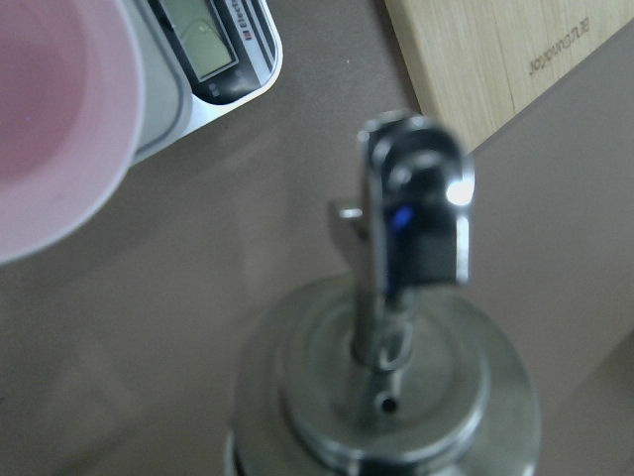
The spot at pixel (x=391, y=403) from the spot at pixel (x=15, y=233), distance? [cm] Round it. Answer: Close to 10 cm.
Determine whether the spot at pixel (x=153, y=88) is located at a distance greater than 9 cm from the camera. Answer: yes
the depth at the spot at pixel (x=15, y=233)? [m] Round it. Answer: That's 0.10 m.
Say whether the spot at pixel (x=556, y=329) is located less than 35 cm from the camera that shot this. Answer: no
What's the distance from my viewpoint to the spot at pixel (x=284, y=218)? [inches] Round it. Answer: Roughly 11 in.
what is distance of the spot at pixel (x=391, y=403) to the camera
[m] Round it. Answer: 0.13 m or so.
